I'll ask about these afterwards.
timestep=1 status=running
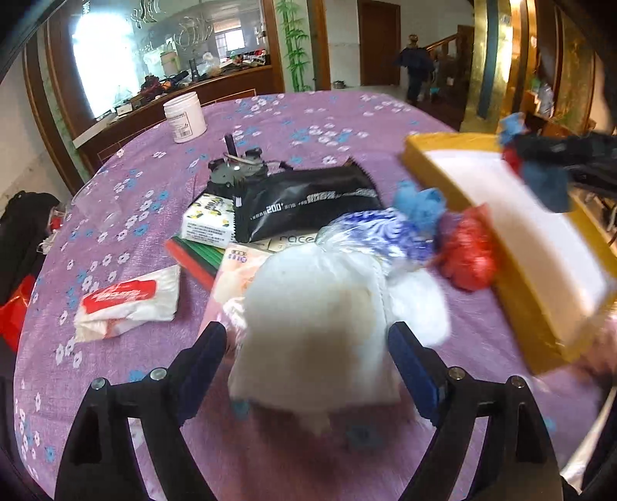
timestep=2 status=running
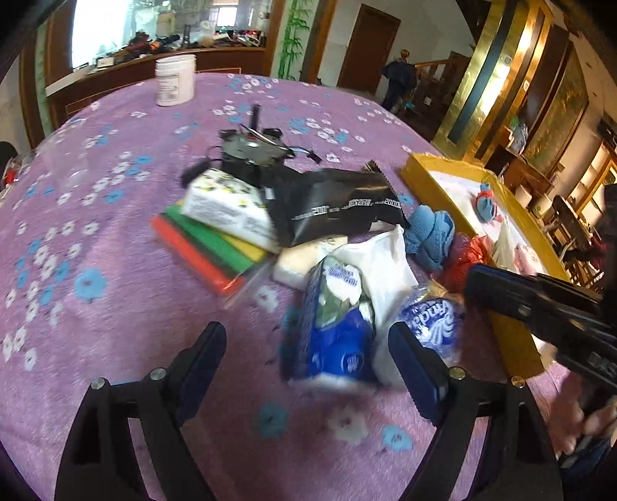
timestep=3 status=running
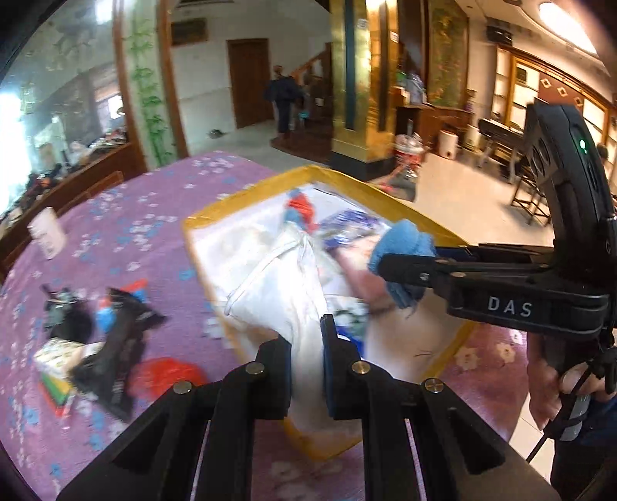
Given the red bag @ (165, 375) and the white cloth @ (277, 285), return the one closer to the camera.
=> The white cloth
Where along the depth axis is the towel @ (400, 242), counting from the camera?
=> About 15.2 cm
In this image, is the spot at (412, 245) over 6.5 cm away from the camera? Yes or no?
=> Yes
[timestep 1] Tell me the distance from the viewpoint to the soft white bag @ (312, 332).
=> About 10.6 cm
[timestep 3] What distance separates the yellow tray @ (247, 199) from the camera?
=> About 33.4 cm
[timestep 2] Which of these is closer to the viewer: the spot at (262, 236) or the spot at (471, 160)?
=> The spot at (262, 236)
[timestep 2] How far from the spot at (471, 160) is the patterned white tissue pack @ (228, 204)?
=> About 235.7 cm
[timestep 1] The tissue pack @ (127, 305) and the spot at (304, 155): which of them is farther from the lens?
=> The spot at (304, 155)
